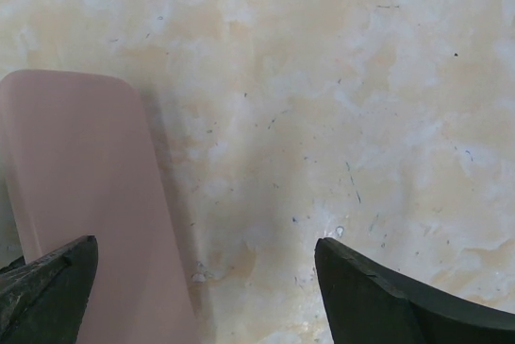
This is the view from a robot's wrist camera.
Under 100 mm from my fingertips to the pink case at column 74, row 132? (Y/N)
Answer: Y
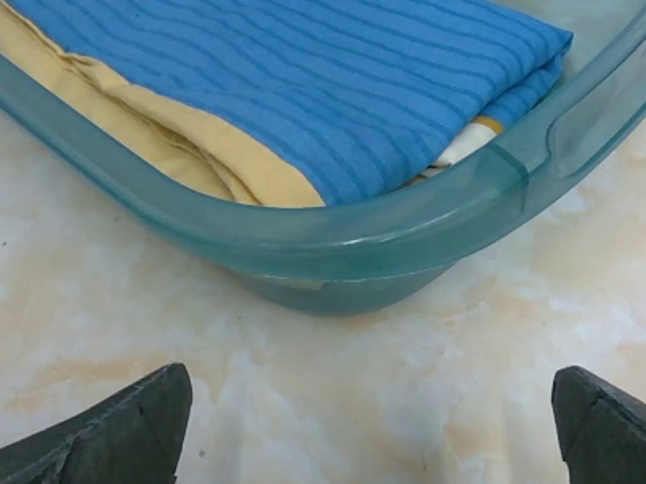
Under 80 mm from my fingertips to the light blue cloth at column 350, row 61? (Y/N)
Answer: N
